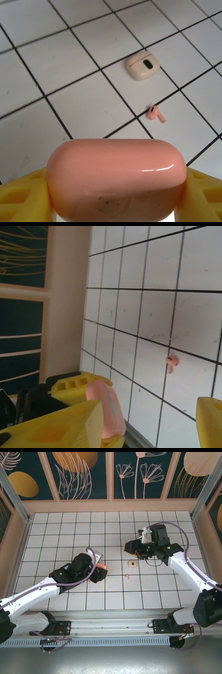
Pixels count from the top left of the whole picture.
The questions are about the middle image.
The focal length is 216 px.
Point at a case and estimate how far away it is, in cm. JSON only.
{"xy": [106, 406], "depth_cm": 20.3}
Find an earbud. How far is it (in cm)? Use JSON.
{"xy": [172, 361], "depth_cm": 36.6}
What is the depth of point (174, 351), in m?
0.374
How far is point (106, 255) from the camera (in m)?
0.589
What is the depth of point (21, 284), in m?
0.653
